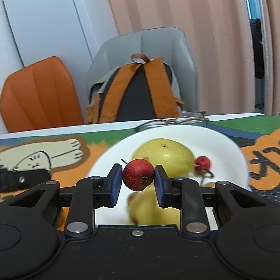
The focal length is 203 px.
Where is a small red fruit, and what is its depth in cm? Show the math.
Location: (138, 175)
Edges: (138, 158), (138, 191)
Span in pixels = 191 - 158 = 33 px
Actual span ≈ 2.2 cm
Depth = focal length · actual span / span in pixels = 203 · 2.2 / 33 = 13.5 cm
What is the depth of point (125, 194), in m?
0.258
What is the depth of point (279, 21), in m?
1.014
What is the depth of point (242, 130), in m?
0.323
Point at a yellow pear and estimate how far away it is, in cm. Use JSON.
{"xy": [166, 156], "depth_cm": 23.3}
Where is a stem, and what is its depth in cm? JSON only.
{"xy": [197, 165], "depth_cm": 25.0}
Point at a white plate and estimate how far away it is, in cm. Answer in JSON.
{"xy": [235, 156], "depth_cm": 23.0}
